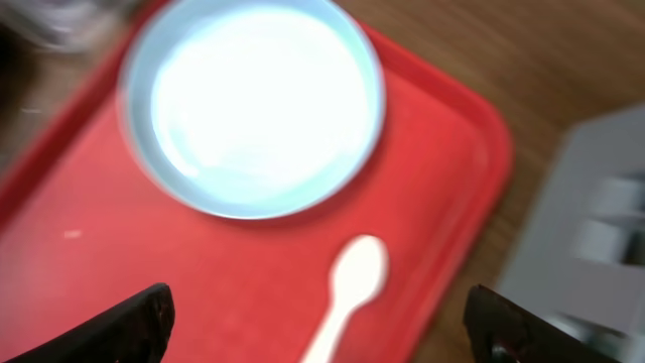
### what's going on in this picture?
a robot or hand-held gripper is over a red tray that has a pale blue round dish and a white spoon on it.

### How far does the spot at pixel [450, 345] sit from the spot at pixel [230, 249] (cm)? Roughly is fine. Return JSON.
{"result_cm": 17}

### How much distance lies between the spot at pixel [568, 150] and the red serving tray seen at [152, 263], point to point (cm)? Roughly is fine. Return JSON.
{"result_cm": 32}

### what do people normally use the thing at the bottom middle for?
eating or stirring food

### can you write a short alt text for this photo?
a light blue dish and a white spoon on a red tray.

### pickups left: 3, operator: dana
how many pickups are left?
3 pickups

### How distant is the light blue plate seen at [253, 105] from the spot at pixel [355, 330] (cm)? Roughly is fine. Return JSON.
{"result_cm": 18}

